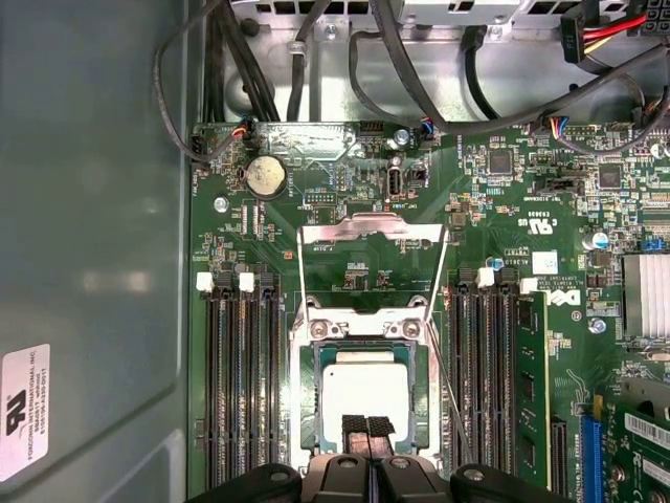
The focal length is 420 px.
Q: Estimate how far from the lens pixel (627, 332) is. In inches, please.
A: 8.3 in.
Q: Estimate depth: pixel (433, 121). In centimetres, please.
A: 19.4 cm.
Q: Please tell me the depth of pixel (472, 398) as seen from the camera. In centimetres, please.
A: 20.9 cm.
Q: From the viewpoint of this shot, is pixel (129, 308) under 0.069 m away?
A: No.
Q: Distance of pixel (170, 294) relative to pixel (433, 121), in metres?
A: 0.150 m.
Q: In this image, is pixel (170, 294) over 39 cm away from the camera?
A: No.
